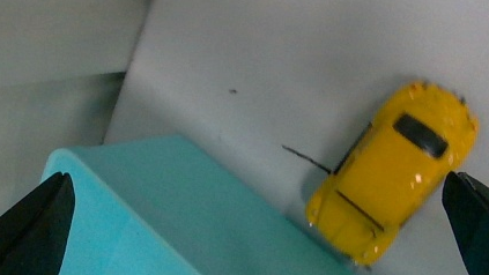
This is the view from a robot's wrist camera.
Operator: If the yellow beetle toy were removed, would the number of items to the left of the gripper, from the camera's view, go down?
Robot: no
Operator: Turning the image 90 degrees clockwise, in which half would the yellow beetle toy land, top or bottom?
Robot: bottom
